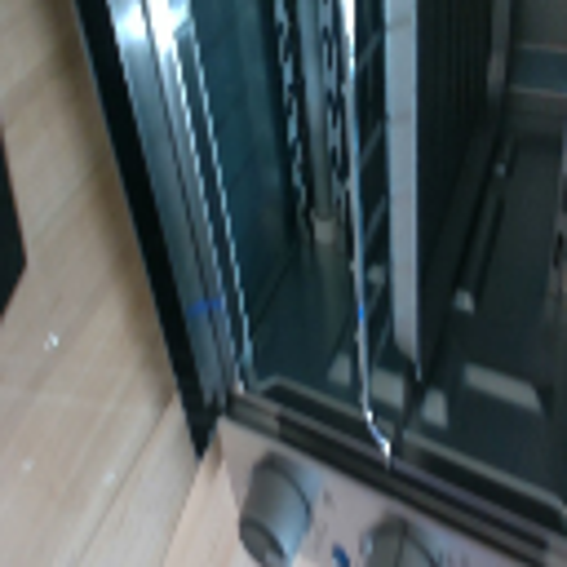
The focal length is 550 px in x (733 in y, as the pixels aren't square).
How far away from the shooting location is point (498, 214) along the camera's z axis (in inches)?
11.85

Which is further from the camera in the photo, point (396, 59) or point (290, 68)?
point (290, 68)

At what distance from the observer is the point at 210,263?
9.19 inches

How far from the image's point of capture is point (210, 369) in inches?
9.84

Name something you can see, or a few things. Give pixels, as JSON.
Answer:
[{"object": "glass door", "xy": [188, 245]}]

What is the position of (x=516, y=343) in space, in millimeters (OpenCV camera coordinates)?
(107, 21, 254)

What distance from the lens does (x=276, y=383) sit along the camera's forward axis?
0.857 ft

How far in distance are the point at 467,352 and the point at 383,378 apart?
0.041m

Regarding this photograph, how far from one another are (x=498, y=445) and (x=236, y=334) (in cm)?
12.0

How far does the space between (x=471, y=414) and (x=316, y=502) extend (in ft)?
0.252

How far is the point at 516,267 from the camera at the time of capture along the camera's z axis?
0.279m

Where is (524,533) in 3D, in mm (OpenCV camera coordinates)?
(91, 71, 209)

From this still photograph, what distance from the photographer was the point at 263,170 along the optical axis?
10.73 inches

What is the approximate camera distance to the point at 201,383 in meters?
0.246

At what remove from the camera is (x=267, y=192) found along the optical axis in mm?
279

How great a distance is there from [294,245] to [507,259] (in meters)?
0.112
